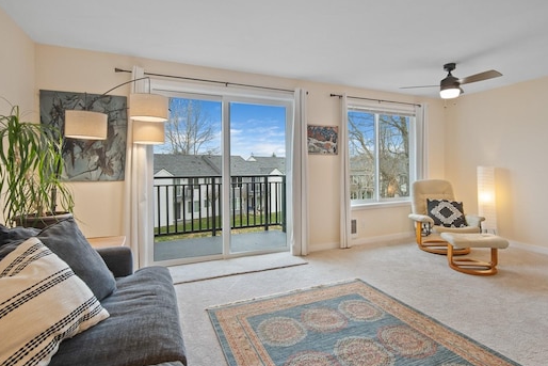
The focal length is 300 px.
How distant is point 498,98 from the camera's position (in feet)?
14.0

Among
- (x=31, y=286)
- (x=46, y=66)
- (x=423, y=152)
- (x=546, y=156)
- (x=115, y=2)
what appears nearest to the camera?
(x=31, y=286)

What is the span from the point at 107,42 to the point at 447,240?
13.5 ft

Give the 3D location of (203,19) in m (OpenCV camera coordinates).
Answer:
(-0.57, -1.34, 2.47)

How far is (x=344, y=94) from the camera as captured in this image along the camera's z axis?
4262 millimetres

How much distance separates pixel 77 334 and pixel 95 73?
280 cm

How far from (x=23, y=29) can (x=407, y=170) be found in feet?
17.0

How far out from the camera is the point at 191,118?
150 inches

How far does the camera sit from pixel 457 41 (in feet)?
8.83

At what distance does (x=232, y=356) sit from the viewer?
191 cm

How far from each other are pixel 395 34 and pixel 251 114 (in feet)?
6.78

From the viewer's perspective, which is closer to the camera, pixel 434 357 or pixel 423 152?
pixel 434 357

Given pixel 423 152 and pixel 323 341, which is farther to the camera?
pixel 423 152

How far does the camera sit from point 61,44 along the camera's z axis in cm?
306

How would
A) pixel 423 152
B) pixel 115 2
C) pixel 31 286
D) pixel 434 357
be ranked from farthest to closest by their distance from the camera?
pixel 423 152
pixel 115 2
pixel 434 357
pixel 31 286

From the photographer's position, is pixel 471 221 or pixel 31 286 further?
pixel 471 221

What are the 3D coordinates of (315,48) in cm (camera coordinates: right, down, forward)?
(43, -137, 299)

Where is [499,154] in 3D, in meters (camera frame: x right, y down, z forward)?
(3.44, -0.44, 4.30)

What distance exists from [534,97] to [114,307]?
5220mm

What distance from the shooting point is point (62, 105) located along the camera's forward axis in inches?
123

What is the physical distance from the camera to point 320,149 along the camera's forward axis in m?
4.24

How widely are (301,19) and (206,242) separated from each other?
319cm

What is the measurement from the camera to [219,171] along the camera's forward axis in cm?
392
